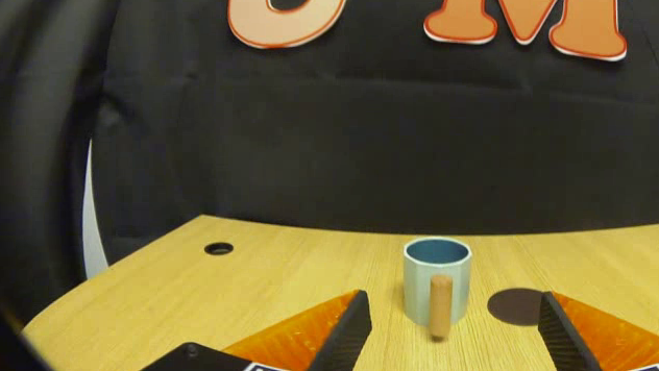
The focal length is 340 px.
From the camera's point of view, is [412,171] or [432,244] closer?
[432,244]

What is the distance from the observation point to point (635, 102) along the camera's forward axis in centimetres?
39.9

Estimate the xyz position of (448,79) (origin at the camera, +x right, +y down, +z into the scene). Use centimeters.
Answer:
(19.6, -20.6, 51.6)

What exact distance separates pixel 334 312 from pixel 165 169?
81.4 centimetres

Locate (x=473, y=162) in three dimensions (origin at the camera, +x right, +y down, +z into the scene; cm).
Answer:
(25.9, -4.7, 55.9)

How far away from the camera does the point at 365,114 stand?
23.16 inches

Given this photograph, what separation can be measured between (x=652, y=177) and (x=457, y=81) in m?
0.472

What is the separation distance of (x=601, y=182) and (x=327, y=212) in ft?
1.838

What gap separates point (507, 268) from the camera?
1.539 feet

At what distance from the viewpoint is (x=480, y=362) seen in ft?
0.920

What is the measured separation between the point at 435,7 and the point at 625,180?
0.534m

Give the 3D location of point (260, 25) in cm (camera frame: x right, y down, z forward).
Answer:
(-16.4, -34.3, 59.1)

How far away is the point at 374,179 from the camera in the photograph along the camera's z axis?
0.632m

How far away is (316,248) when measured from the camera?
0.608m

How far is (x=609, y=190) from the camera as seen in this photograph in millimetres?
482

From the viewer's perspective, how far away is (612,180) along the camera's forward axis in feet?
1.550

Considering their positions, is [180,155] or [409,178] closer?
[409,178]

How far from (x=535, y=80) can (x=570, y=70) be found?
0.073 meters

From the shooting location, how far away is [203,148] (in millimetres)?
741

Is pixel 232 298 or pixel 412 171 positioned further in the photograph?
pixel 412 171

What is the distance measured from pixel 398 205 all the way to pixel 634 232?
0.511 meters
